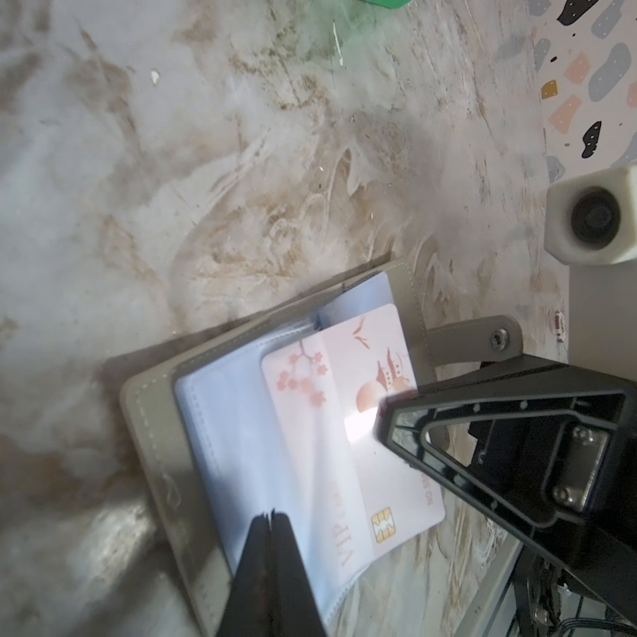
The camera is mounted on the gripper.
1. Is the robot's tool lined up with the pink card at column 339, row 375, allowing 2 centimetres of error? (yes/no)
No
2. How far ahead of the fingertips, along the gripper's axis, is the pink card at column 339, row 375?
4.6 centimetres
